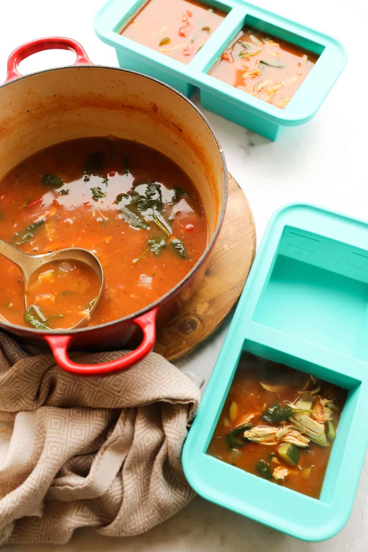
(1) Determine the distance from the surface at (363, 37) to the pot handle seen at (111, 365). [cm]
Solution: Between the surface at (363, 37) and the pot handle seen at (111, 365), the distance is 61.4 centimetres.
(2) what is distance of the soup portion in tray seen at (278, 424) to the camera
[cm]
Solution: The soup portion in tray seen at (278, 424) has a depth from the camera of 84.1 centimetres.
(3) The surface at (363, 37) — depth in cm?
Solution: The scene depth at the surface at (363, 37) is 108.3 centimetres.
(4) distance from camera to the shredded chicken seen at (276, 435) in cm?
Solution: The shredded chicken seen at (276, 435) sits 83.1 centimetres from the camera.
